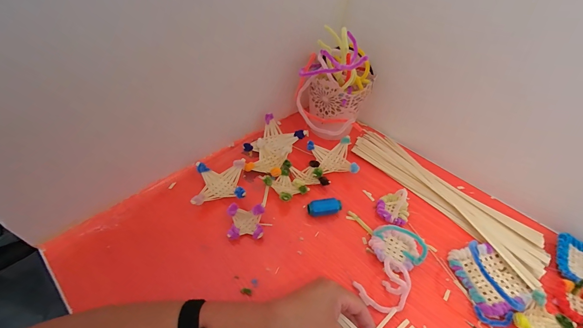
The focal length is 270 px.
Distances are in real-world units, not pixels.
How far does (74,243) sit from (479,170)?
72.0 centimetres

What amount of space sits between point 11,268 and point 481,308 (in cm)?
99.1

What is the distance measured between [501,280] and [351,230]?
8.74 inches

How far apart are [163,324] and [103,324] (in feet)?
0.19

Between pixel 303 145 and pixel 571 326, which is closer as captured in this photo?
pixel 571 326

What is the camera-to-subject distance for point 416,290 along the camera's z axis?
388mm

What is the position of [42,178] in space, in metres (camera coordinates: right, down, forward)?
(-0.252, 0.014, 0.278)

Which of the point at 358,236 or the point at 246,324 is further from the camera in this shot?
the point at 358,236

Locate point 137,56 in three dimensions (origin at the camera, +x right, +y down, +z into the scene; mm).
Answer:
(-126, -88, 225)

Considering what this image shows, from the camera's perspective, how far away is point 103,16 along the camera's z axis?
0.15 metres

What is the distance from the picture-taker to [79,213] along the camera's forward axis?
1.252 ft

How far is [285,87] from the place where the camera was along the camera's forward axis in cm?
57.3

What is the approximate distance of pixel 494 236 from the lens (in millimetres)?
446

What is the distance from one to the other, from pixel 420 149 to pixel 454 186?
116 mm

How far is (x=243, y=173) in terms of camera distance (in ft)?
1.64

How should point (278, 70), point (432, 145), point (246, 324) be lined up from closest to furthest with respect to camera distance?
point (246, 324) → point (278, 70) → point (432, 145)

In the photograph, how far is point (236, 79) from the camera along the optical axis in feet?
1.50

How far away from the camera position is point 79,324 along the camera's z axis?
27.4cm

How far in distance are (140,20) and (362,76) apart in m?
0.38

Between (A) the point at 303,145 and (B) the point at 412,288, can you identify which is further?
(A) the point at 303,145

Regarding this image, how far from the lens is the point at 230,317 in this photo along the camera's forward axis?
0.29m

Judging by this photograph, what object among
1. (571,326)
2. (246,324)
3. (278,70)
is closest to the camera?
(246,324)

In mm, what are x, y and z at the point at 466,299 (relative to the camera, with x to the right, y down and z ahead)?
(242, 188, 379)
